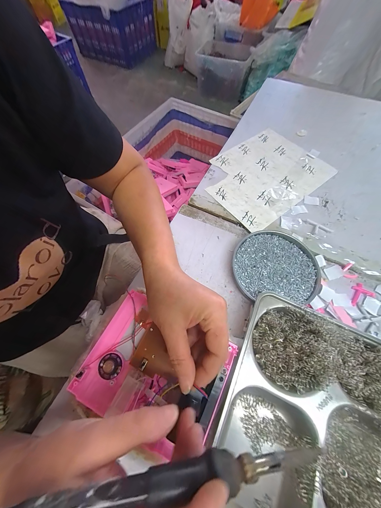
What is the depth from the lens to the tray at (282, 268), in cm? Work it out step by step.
Opposite edges: (232, 268), (320, 268)
Physical span parallel to the image plane ≈ 14.9 cm
Span in the image = 320 − 232 = 88 px
Focal length ≈ 180 px
Distance from the camera = focal length × physical span / span in the image = 180 × 14.9 / 88 = 30.5 cm
